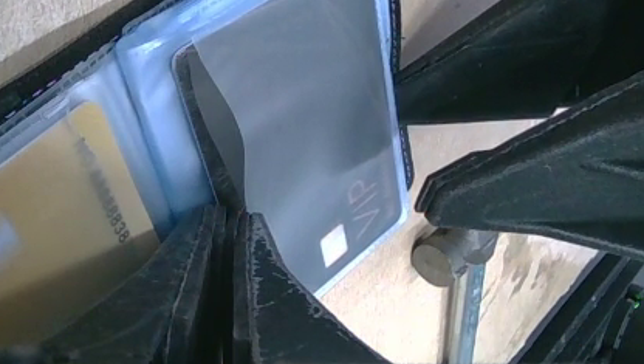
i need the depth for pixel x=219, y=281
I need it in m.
0.12m
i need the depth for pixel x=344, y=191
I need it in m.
0.18m
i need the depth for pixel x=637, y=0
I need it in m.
0.17m
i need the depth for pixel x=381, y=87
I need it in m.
0.17m
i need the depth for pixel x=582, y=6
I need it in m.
0.17m
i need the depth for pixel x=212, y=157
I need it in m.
0.14m
